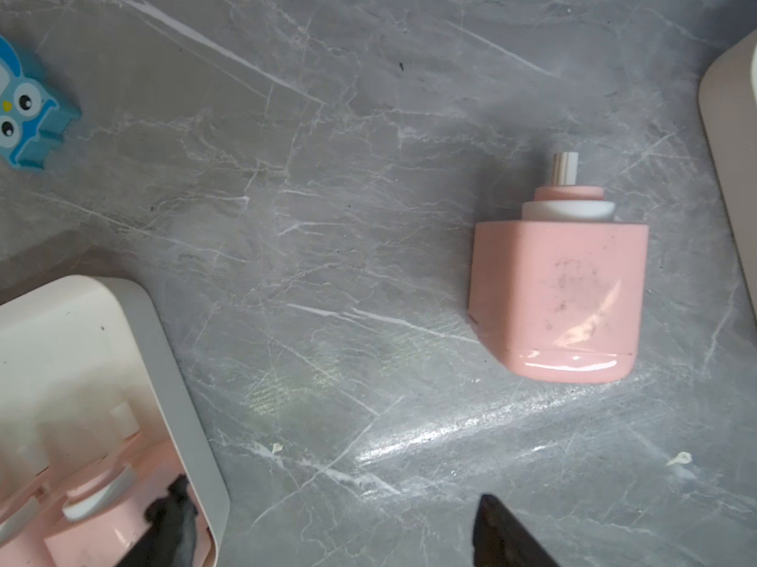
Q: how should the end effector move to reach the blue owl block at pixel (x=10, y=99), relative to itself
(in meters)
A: Left 0.192 m / up 0.072 m / forward 0.197 m
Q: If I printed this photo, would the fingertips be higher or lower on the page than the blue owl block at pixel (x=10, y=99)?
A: Lower
